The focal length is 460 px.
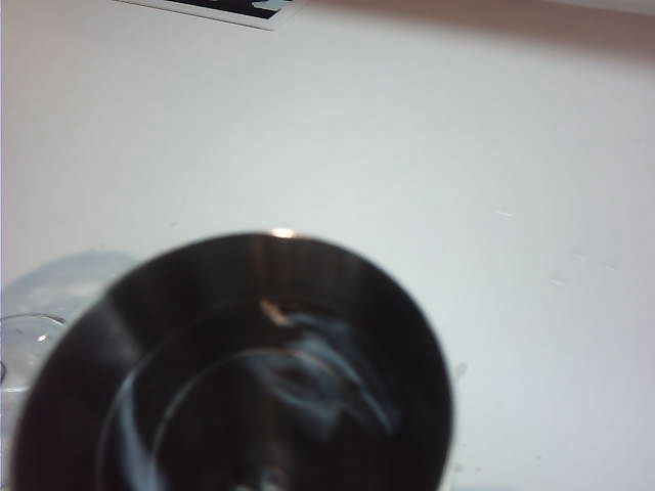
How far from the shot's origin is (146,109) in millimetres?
306

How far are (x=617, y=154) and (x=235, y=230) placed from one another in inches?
8.15

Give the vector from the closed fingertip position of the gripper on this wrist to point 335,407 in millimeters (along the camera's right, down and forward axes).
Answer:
(10, 19, 64)

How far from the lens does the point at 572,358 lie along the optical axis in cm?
17.9

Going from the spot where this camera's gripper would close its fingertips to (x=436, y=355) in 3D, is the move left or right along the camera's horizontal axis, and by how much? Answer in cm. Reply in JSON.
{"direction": "right", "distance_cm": 4.9}

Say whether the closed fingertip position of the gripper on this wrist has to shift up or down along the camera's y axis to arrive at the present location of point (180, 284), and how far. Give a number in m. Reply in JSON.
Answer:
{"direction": "up", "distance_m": 0.022}

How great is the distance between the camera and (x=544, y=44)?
331 mm

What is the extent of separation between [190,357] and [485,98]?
23.4 centimetres

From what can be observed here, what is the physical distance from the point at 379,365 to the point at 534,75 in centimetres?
23.6

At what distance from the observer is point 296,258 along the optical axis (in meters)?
0.19

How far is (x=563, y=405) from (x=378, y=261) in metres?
0.09

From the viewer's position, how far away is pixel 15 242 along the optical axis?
0.23 metres

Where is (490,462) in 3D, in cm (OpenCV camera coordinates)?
(5.3, 7.4, 15.7)

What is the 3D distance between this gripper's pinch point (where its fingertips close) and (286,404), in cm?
6.7

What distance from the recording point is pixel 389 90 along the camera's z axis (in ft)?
1.00

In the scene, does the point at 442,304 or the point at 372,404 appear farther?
the point at 442,304

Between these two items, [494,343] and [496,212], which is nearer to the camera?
[494,343]

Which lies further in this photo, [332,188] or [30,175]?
[30,175]

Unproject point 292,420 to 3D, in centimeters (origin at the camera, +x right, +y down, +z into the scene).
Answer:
(-1.4, 5.9, 15.7)

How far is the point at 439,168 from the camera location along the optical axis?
0.833 ft

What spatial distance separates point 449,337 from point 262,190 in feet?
0.41

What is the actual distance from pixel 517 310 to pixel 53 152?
273mm

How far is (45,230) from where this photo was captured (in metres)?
0.24

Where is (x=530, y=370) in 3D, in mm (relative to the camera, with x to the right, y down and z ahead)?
(75, 48, 177)

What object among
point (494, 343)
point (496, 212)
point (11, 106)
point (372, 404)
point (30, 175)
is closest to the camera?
point (372, 404)

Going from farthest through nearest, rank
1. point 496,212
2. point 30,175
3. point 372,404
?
point 30,175 > point 496,212 > point 372,404

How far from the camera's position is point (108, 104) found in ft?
1.02
